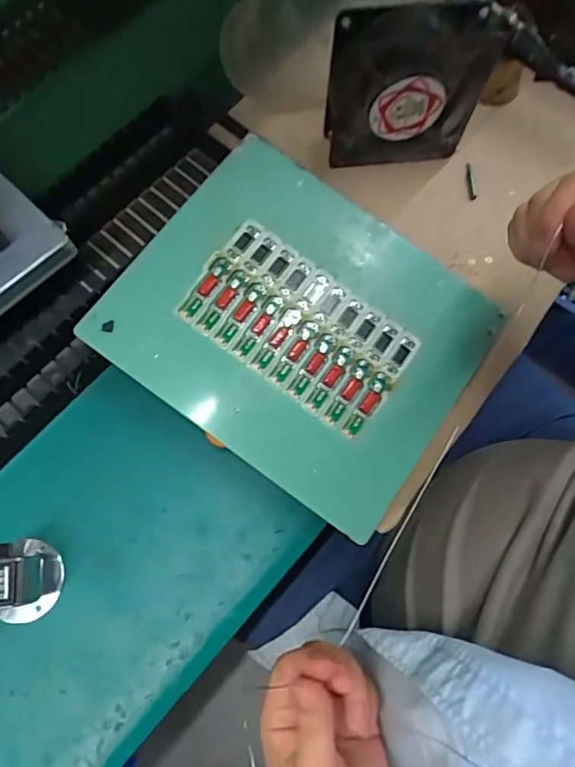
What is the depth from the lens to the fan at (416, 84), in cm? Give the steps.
Edges: (331, 54), (503, 53)
Real size parallel to the image plane: about 14.4 cm
Size in the image = sqrt((503 - 331)^2 + (54 - 53)^2) = 172 px
Focal length: about 500 px
Depth = focal length * real size / size in the image = 500 * 14.4 / 172 = 41.9 cm
